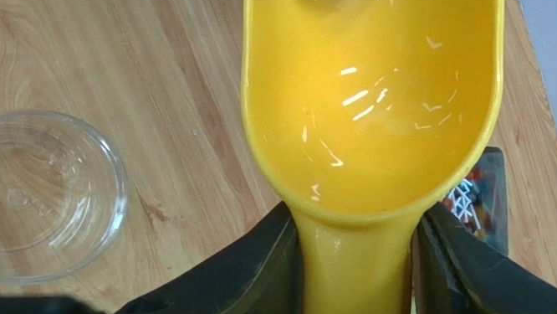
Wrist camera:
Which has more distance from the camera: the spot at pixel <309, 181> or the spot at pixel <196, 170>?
The spot at pixel <196, 170>

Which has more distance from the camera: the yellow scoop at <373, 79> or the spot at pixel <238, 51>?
The spot at pixel <238, 51>

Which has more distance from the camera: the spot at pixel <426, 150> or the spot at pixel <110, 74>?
The spot at pixel <110, 74>

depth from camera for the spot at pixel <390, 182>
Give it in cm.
11.7 cm

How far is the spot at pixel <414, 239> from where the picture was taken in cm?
11.4 cm

